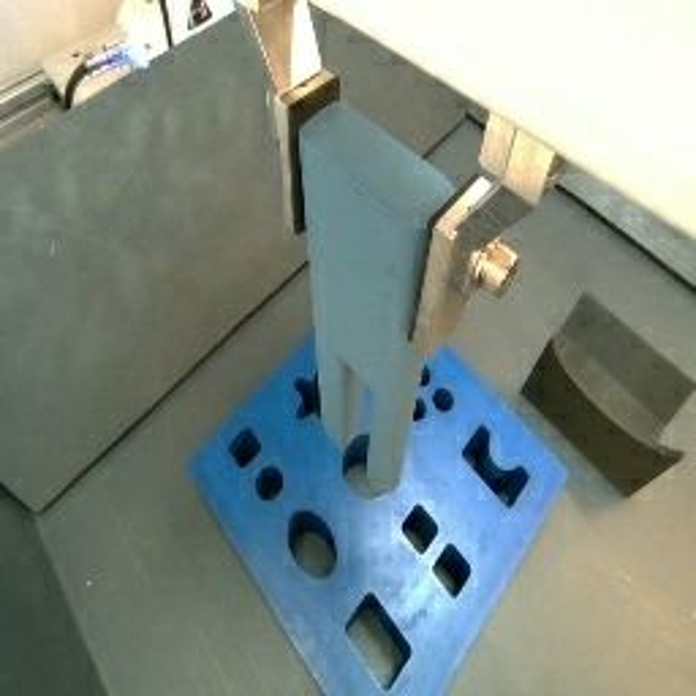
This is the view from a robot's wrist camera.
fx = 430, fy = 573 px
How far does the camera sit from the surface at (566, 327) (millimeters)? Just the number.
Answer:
404
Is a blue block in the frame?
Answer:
Yes.
